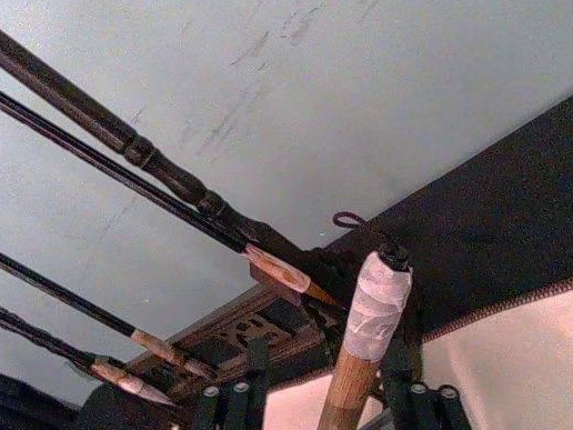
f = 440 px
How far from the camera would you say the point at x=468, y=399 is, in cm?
22.6 centimeters
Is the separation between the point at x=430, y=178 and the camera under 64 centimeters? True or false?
true
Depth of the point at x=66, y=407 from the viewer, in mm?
988 millimeters
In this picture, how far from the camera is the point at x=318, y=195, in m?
0.416 meters
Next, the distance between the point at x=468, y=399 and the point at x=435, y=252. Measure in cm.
11.4 centimeters
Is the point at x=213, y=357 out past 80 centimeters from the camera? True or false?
false
